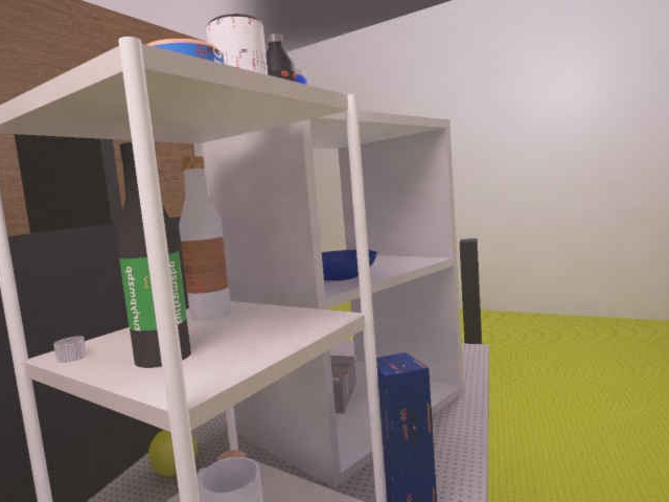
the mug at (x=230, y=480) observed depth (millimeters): 628
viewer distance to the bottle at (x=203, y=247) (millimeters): 613
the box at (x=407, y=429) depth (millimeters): 614
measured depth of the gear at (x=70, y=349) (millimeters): 487
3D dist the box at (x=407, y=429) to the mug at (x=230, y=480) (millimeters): 260
